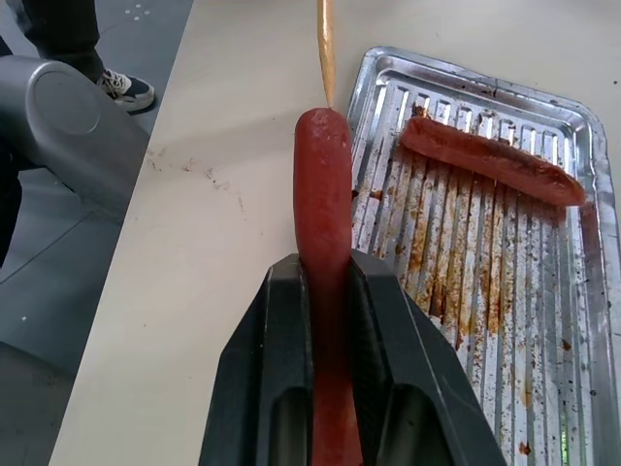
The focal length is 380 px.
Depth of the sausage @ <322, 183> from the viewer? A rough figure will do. ~9 cm
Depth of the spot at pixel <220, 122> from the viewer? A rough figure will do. ~21 cm
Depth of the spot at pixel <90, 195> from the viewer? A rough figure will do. ~37 cm
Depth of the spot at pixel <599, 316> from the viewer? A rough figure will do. ~18 cm
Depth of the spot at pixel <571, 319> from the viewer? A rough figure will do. ~18 cm
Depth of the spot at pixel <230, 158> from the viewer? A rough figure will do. ~20 cm
